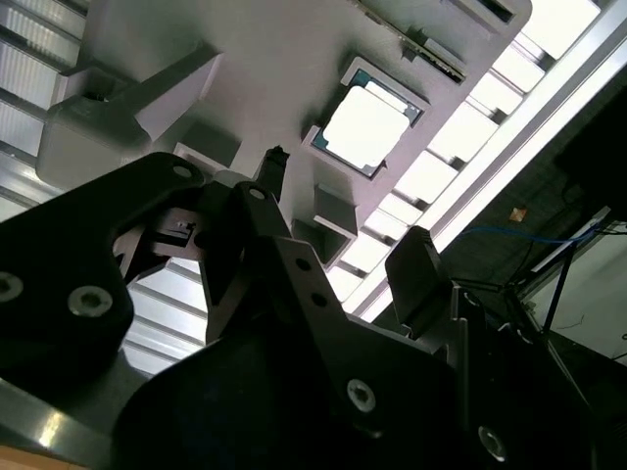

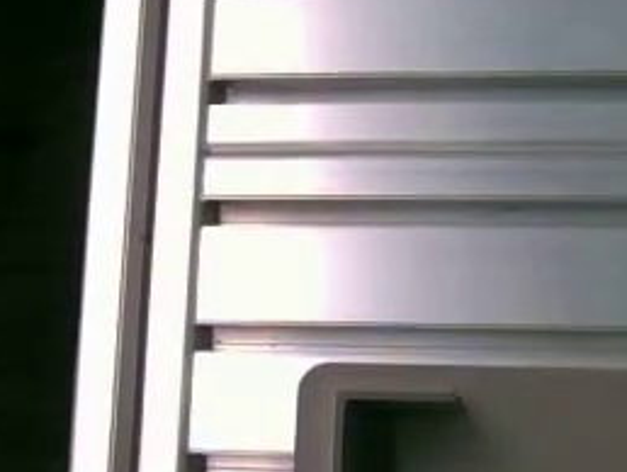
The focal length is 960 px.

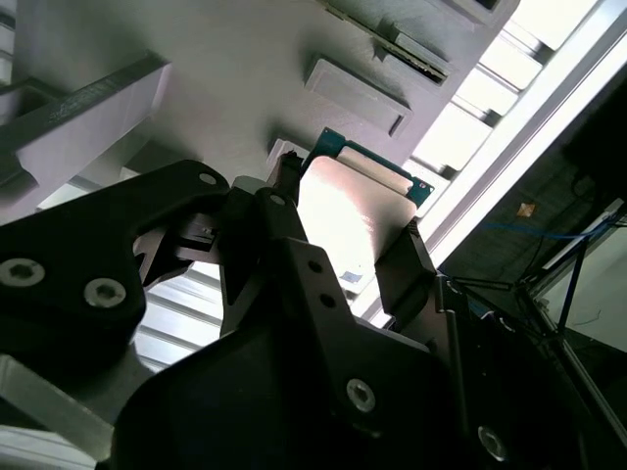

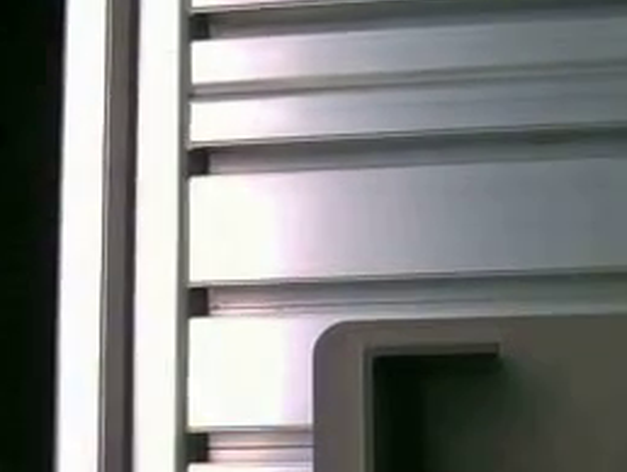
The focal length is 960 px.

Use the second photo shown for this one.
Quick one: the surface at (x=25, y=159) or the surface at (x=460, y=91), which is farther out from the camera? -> surface at (x=25, y=159)
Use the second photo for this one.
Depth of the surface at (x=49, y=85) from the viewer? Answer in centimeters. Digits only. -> 127.3
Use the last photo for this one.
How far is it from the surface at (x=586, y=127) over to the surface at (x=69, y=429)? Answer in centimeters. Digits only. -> 16.1
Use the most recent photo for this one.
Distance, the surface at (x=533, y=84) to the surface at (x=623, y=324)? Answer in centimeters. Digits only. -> 7.1
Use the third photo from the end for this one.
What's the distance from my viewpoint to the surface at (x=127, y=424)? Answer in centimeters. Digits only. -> 29.7
